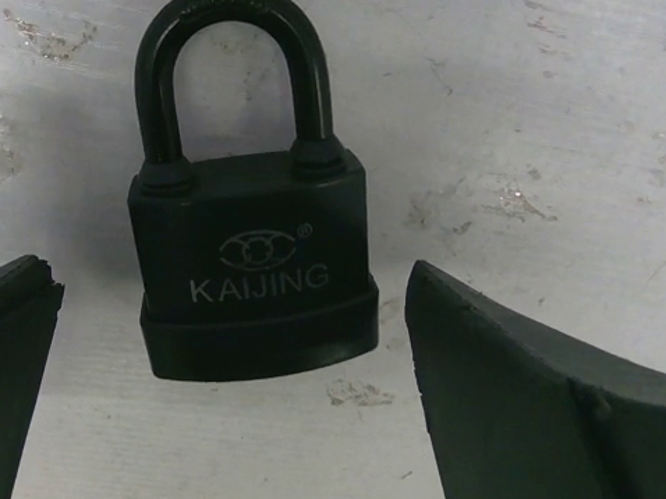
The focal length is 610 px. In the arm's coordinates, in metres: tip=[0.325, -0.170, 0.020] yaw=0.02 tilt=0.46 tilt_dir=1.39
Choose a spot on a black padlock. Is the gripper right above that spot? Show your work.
Black padlock: at (251, 220)
Going straight down, the gripper lands at: (225, 269)
Error right in the image ≈ 0.005 m
Error up in the image ≈ 0.020 m
Image right, in the arm's axes = (cos(yaw), sin(yaw)) = (cos(0.02), sin(0.02)) = (1.000, 0.020)
Image up, in the arm's axes = (-sin(yaw), cos(yaw)) = (-0.020, 1.000)
Move = error right × image right + error up × image up = 0.005 × (1.000, 0.020) + 0.020 × (-0.020, 1.000) = (0.005, 0.020) m
New position = tip + move = (0.325, -0.170) + (0.005, 0.020) = (0.330, -0.150) m
Length of the move = √(0.005² + 0.020²) = 0.021 m
Lined up (within 0.02 m)? 0.021 ≥ 0.02, so no
